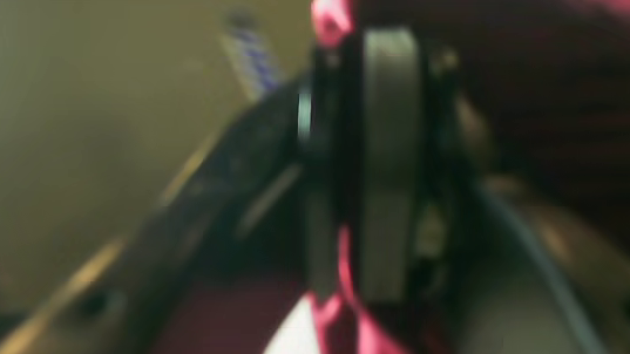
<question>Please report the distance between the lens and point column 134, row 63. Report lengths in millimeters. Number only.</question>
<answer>2396</answer>
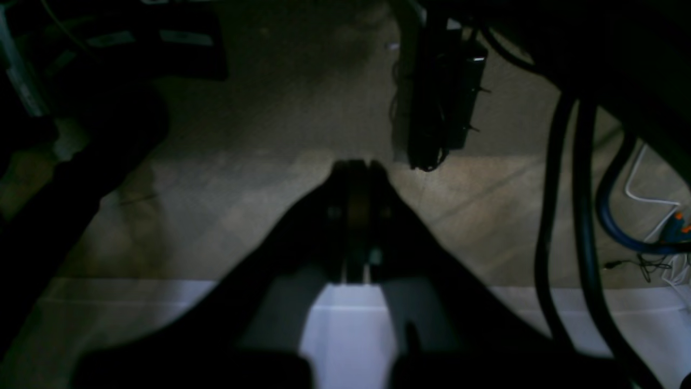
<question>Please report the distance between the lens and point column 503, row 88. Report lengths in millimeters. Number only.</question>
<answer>621</answer>
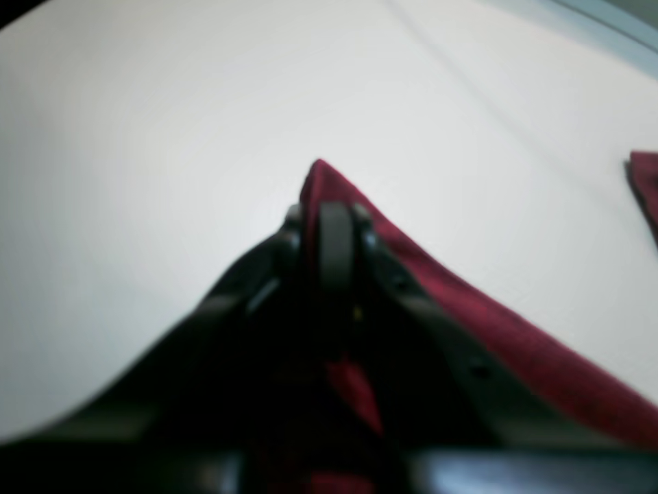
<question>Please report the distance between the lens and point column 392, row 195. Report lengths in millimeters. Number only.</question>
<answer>231</answer>
